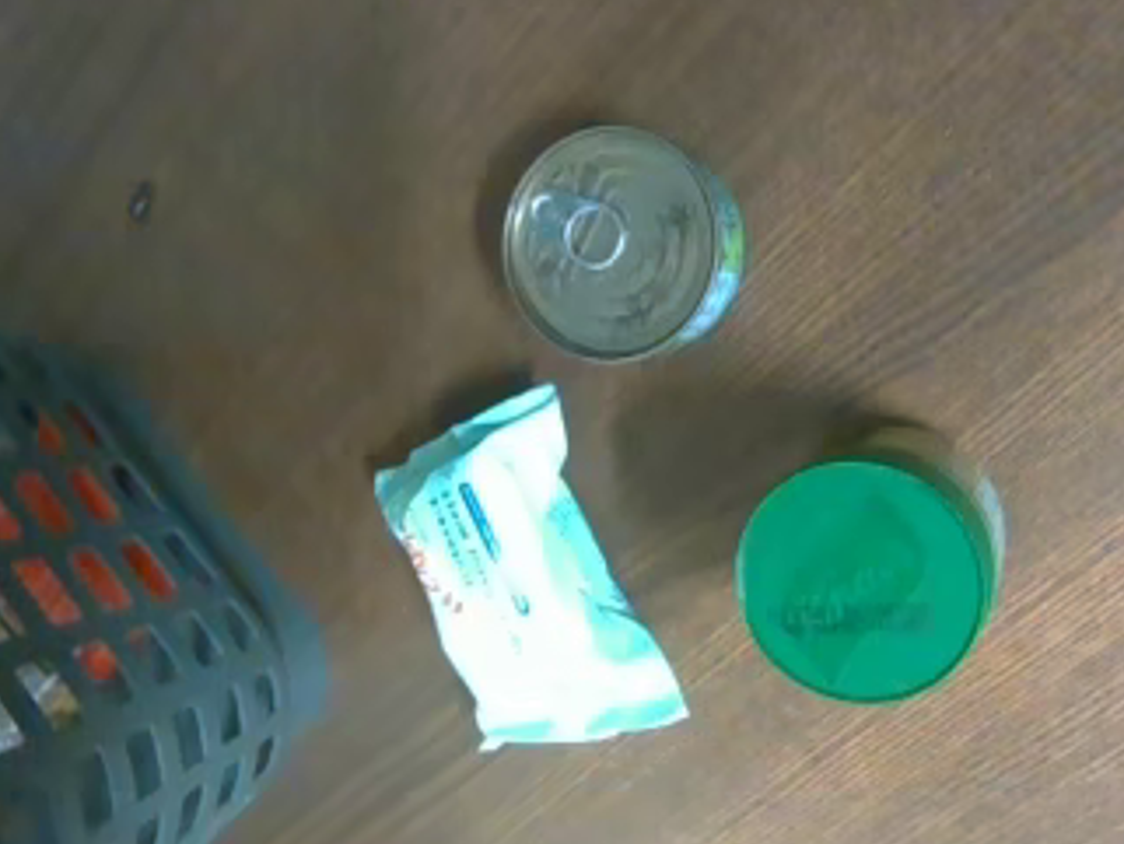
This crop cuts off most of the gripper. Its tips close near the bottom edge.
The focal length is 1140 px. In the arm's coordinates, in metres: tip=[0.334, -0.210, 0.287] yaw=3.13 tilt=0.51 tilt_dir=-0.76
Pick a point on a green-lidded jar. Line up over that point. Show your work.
Green-lidded jar: pixel (873, 534)
Spot straight below the gripper: (907, 475)
Gap right in the picture ≈ -0.008 m
Gap up in the picture ≈ -0.016 m
Picture right, in the arm's axes = (cos(yaw), sin(yaw)) = (cos(3.13), sin(3.13)) = (-1.000, 0.012)
Picture up, in the arm's axes = (-sin(yaw), cos(yaw)) = (-0.012, -1.000)
Move = gap right × picture right + gap up × picture up = -0.008 × (-1.000, 0.012) + (-0.016) × (-0.012, -1.000) = (0.008, 0.016) m
New position = tip + move = (0.334, -0.210) + (0.008, 0.016) = (0.342, -0.194) m
Distance to move = √(0.008² + 0.016²) = 0.018 m
Lined up to begin with (within 0.02 m)? 0.018 < 0.02, so yes
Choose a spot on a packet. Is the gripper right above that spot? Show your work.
Packet: pixel (547, 642)
Spot straight below the gripper: (907, 475)
Gap right in the picture ≈ -0.120 m
Gap up in the picture ≈ -0.070 m
Picture right, in the arm's axes = (cos(yaw), sin(yaw)) = (cos(3.13), sin(3.13)) = (-1.000, 0.012)
Picture up, in the arm's axes = (-sin(yaw), cos(yaw)) = (-0.012, -1.000)
Move = gap right × picture right + gap up × picture up = -0.120 × (-1.000, 0.012) + (-0.070) × (-0.012, -1.000) = (0.121, 0.069) m
New position = tip + move = (0.334, -0.210) + (0.121, 0.069) = (0.455, -0.141) m
Distance to move = √(0.121² + 0.069²) = 0.139 m
Lined up (within 0.02 m)? 0.139 ≥ 0.02, so no
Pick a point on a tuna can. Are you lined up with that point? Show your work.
Tuna can: pixel (625, 232)
Spot straight below the gripper: (907, 475)
Gap right in the picture ≈ -0.096 m
Gap up in the picture ≈ 0.066 m
Picture right, in the arm's axes = (cos(yaw), sin(yaw)) = (cos(3.13), sin(3.13)) = (-1.000, 0.012)
Picture up, in the arm's axes = (-sin(yaw), cos(yaw)) = (-0.012, -1.000)
Move = gap right × picture right + gap up × picture up = -0.096 × (-1.000, 0.012) + 0.066 × (-0.012, -1.000) = (0.095, -0.067) m
New position = tip + move = (0.334, -0.210) + (0.095, -0.067) = (0.429, -0.277) m
Distance to move = √(0.095² + (-0.067)²) = 0.116 m
Lined up (within 0.02 m)? 0.116 ≥ 0.02, so no
